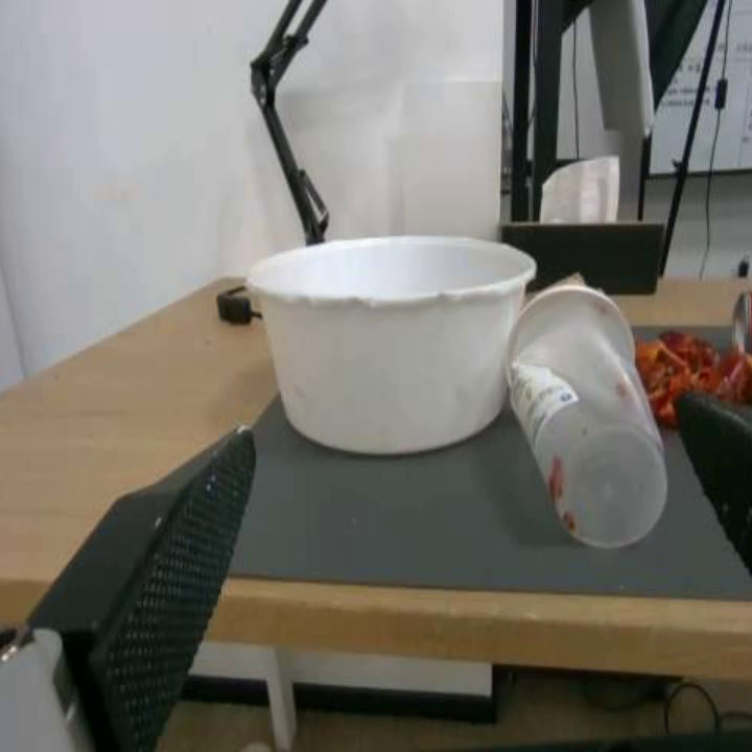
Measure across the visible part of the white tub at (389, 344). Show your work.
True size ≈ 16.4 cm
Edges: (272, 353), (507, 337)
Size in pixels = √((507 − 272)² + (353 − 337)²) = 236 px
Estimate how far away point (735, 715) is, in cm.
108.4
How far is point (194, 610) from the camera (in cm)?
9.1
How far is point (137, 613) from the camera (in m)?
0.073
